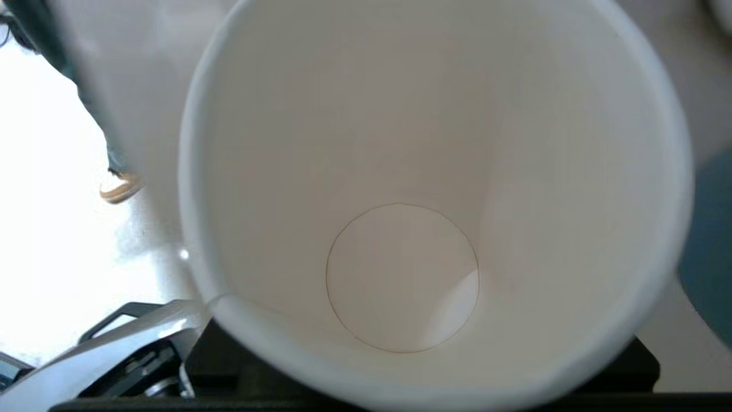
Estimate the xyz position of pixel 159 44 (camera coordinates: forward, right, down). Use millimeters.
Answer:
(290, -162, -125)

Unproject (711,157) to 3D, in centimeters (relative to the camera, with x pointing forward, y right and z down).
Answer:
(18.8, 17.4, -2.4)

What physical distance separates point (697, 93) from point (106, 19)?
1.408ft

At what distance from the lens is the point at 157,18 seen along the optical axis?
0.305 m

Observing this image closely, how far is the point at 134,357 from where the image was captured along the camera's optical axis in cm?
90.9

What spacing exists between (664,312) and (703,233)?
0.037 meters

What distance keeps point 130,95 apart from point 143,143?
0.050 meters

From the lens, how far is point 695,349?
0.154 metres

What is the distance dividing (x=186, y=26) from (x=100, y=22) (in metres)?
0.084

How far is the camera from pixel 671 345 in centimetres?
15.6

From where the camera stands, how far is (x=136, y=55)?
0.944 feet

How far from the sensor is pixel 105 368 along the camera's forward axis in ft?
2.936

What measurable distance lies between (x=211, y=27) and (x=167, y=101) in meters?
0.074

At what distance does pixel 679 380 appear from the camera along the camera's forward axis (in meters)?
0.151

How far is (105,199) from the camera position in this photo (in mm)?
1292

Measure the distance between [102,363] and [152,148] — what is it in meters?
0.927

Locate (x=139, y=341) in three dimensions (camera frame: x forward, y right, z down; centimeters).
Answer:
(90.1, -55.3, 33.2)

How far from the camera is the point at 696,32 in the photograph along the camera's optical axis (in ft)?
0.733
